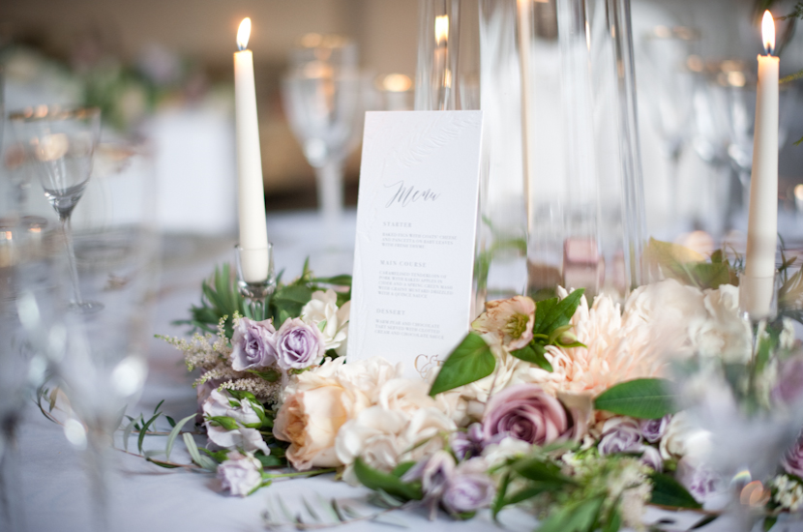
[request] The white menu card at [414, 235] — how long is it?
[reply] It measures roughly 20.7 centimeters.
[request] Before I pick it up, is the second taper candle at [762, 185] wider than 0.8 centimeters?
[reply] Yes
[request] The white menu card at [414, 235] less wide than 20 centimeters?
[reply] Yes
